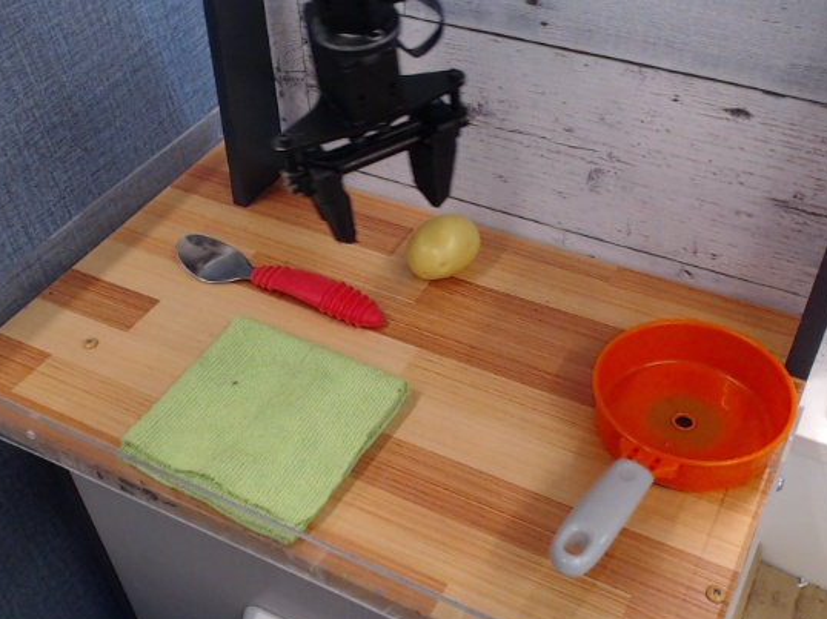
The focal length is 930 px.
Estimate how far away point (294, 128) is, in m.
0.454
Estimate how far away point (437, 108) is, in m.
0.472
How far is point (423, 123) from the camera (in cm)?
47.7
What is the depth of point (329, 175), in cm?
45.5
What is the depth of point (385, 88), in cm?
44.1
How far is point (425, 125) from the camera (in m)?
0.476
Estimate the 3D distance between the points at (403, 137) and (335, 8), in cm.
8.1
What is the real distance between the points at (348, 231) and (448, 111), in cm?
7.9
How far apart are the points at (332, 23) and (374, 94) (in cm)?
3.9
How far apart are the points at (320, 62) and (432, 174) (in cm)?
8.2
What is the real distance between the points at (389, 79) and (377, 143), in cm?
3.9
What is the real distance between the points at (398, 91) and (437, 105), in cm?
3.4
